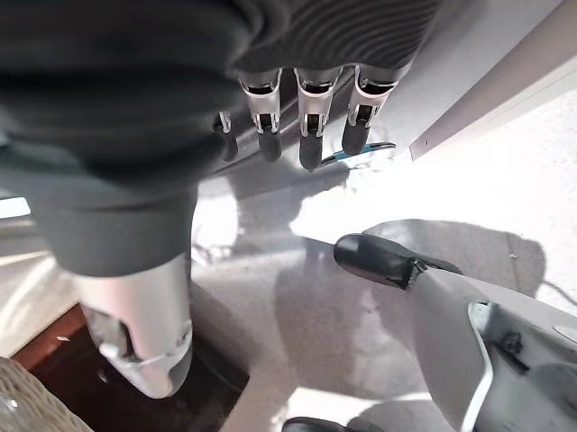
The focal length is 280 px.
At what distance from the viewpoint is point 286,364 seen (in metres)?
0.615

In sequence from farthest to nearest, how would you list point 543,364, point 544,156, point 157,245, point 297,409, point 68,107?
point 297,409 → point 544,156 → point 543,364 → point 157,245 → point 68,107

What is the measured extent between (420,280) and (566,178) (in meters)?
0.384

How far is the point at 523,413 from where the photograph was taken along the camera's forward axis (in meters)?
0.109

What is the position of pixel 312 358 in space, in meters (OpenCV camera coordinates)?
(0.079, 0.271, 0.598)

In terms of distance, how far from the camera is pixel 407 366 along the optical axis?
546 mm

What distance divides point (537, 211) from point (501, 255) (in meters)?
0.087

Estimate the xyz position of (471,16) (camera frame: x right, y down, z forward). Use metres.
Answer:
(0.093, -0.101, 0.133)

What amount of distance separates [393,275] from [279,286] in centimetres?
22.5

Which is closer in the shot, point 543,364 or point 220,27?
point 220,27

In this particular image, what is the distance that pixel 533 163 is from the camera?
0.457 m

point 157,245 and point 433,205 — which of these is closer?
point 157,245

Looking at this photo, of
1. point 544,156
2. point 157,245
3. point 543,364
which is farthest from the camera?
point 544,156

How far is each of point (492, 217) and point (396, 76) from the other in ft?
1.658

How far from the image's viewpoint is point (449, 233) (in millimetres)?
504

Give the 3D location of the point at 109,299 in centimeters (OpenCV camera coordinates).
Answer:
(-3.8, 1.6, 6.5)

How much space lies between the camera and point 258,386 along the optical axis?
639 millimetres

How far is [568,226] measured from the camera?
455 millimetres

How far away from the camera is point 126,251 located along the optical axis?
0.200 feet

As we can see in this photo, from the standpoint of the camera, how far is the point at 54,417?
216mm

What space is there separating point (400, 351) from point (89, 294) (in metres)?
0.600

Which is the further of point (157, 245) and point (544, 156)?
point (544, 156)

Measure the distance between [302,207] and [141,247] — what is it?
516 millimetres
